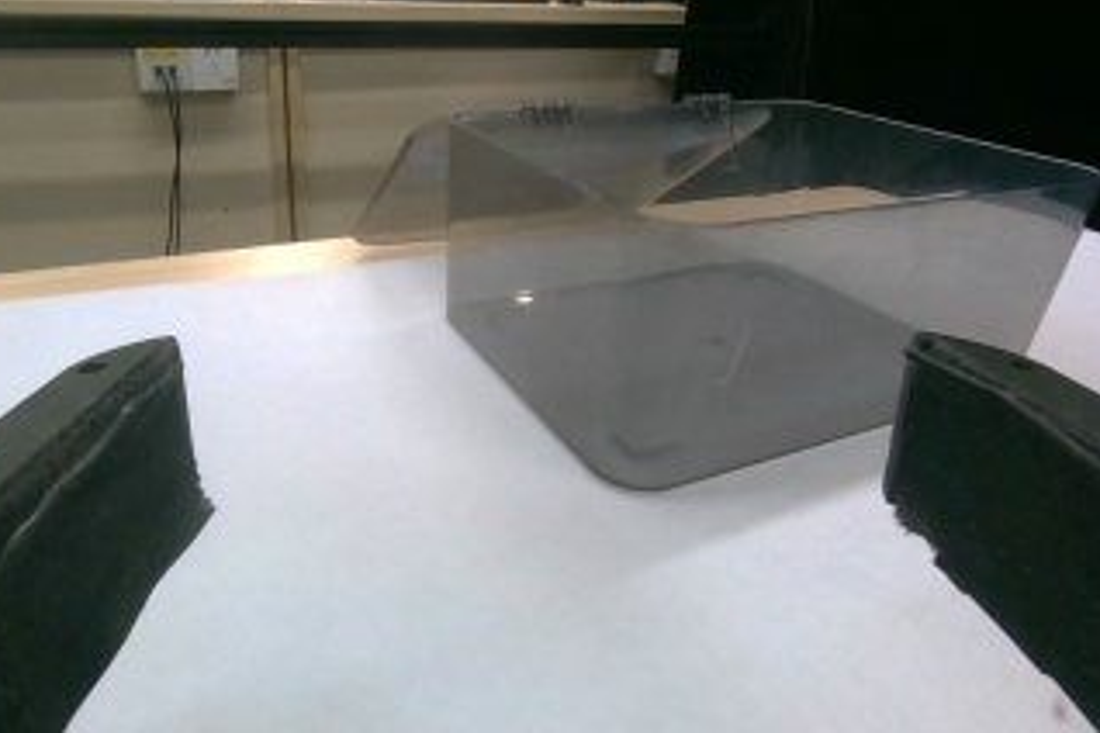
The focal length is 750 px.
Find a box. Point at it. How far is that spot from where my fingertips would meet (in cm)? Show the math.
Where the fingertips would meet: at (528, 368), depth ≈ 11.4 cm
Box: at (748, 295), depth ≈ 23.6 cm
Forward = object depth - fingertip depth = 23.6 - 11.4 = 12.2 cm
Right of the fingertips ≈ 8.0 cm
Down from the fingertips ≈ -1.5 cm
Distance = sqrt(forward^2 + right^2 + down^2) = sqrt(12.2^2 + 8.0^2 + (-1.5)^2) = 14.7 cm
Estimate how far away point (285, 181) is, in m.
1.509
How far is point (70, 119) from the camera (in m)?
1.279
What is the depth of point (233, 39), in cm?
102.5
